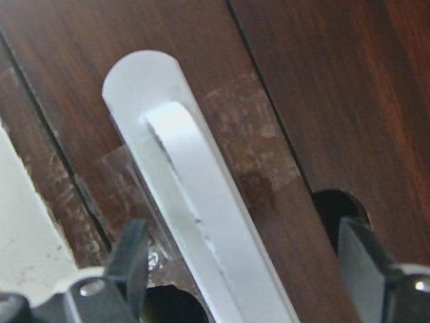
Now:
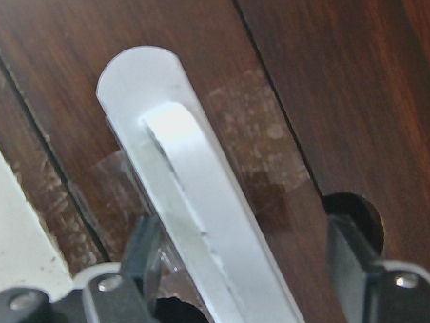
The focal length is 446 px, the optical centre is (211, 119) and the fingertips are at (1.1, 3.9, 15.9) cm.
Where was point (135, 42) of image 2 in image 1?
[138, 46]
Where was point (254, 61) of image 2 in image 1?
[248, 65]
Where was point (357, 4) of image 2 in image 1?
[345, 13]
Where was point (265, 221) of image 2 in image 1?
[258, 215]
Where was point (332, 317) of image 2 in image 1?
[321, 307]
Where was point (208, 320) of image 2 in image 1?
[203, 307]
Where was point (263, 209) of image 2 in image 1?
[255, 203]
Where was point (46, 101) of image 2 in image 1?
[55, 100]
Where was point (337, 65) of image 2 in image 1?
[326, 70]
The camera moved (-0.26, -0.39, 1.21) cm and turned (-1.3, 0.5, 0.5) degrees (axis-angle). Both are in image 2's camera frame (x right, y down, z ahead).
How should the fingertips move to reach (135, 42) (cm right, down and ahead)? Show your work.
In image 1: (138, 46)
Lens distortion: small
Corrected for the turn = (138, 46) rotated by (1.3, -0.5, -0.5) degrees = (133, 36)
Disparity in y = 36 - 42 = -6 px, too small to triangulate
Estimated depth: about 14.9 cm
Right of the camera = (x - centre x) * depth / focal length = (135 - 211) * 14.9 / 446 = -2.5 cm
Down from the camera = (y - centre y) * depth / focal length = (42 - 119) * 14.9 / 446 = -2.6 cm
Offset = (right, down, depth) - fingertips = (-2.5, -2.6, 14.9) - (1.1, 3.9, 15.9) = (-3.6, -6.5, -1.0) cm
Would closing now pinch that exact spot? no
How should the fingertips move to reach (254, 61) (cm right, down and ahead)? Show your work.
In image 1: (248, 65)
Lens distortion: small
Corrected for the turn = (248, 65) rotated by (1.3, -0.5, -0.5) degrees = (244, 54)
Disparity in x = 244 - 254 = -10 px
Pixels from centre = 244 - 211 = 33 px
Depth = (focal length * move right - pixels from centre * move ahead) / disparity = (446 * (-0.26) - 33 * 1.21) / (-10) = (-115.96 - 39.93) / (-10) = -155.89 / (-10) = 15.6 cm
Right of the camera = (x - centre x) * depth / focal length = (254 - 211) * 15.6 / 446 = 1.5 cm
Down from the camera = (y - centre y) * depth / focal length = (61 - 119) * 15.6 / 446 = -2.0 cm
Offset = (right, down, depth) - fingertips = (1.5, -2.0, 15.6) - (1.1, 3.9, 15.9) = (0.4, -5.9, -0.3) cm
Would closing now pinch that exact spot? no
